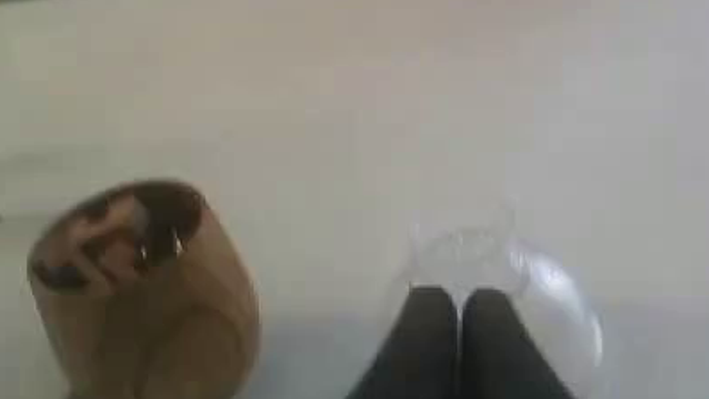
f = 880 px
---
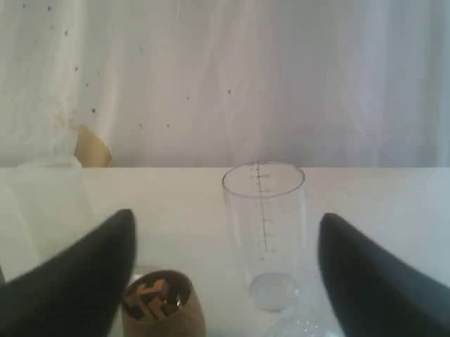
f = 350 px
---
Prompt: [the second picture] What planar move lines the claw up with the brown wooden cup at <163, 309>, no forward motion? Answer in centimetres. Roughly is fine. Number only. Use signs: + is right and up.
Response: -5, -15

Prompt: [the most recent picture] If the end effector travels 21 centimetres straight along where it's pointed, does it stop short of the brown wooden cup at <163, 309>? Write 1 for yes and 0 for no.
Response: 0

